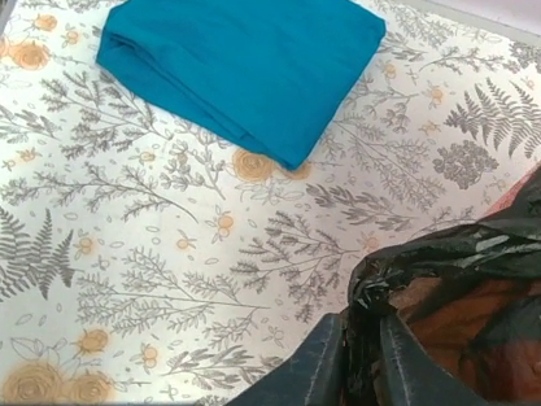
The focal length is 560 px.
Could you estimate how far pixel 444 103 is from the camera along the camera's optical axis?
59.7 centimetres

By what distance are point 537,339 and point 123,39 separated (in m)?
0.511

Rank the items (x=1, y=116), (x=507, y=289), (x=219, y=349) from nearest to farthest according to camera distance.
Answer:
1. (x=507, y=289)
2. (x=219, y=349)
3. (x=1, y=116)

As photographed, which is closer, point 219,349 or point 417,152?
point 219,349

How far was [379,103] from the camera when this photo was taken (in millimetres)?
587

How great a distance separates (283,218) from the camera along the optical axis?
527mm

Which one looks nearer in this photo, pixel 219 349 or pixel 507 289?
pixel 507 289

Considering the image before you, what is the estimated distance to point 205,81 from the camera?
55.4cm

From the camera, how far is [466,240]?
5.00 inches

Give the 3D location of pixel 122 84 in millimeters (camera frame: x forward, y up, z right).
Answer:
(562, 108, -133)

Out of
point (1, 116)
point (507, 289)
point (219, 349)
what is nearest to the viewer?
point (507, 289)

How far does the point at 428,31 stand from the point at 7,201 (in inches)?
18.05

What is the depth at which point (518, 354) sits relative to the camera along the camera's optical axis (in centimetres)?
12.4

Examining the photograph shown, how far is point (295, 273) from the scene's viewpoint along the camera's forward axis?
1.668 feet

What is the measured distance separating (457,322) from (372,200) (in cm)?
41.0

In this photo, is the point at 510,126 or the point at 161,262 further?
the point at 510,126

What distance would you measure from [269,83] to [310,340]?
46.2 centimetres

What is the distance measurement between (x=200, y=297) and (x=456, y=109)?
336 millimetres

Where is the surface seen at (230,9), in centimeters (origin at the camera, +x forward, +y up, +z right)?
(58.4, 19.0, -3.6)

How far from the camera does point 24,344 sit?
18.35 inches

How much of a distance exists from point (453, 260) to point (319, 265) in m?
0.389

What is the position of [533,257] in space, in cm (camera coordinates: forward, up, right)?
(12.2, -1.3, 6.2)

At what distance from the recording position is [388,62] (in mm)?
608
